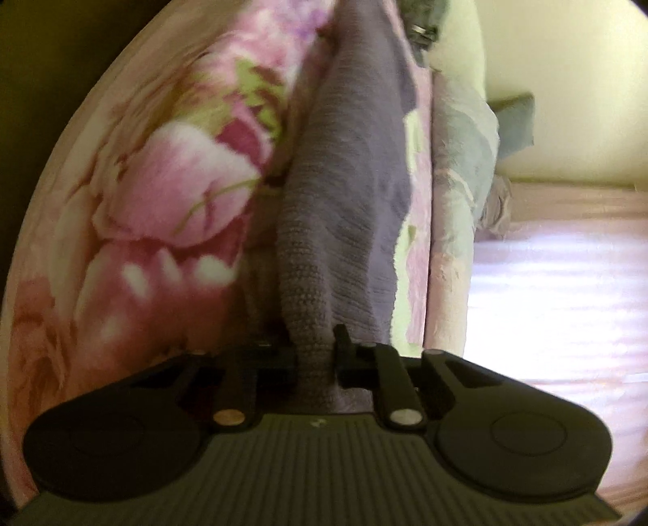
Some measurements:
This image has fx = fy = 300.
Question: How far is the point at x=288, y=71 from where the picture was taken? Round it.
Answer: 17 cm

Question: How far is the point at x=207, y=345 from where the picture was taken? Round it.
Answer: 12 cm

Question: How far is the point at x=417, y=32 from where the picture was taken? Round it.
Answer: 60 cm

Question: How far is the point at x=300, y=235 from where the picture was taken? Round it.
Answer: 13 cm

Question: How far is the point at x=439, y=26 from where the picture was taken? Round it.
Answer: 61 cm

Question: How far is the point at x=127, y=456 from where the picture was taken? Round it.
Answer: 4 cm

